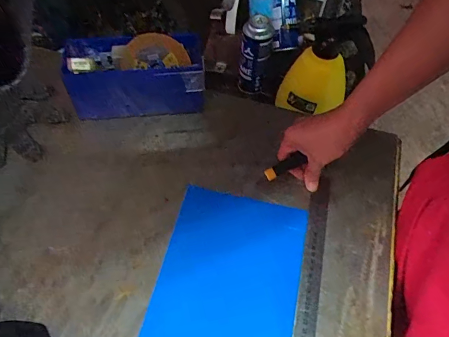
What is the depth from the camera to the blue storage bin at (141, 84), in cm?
61.0
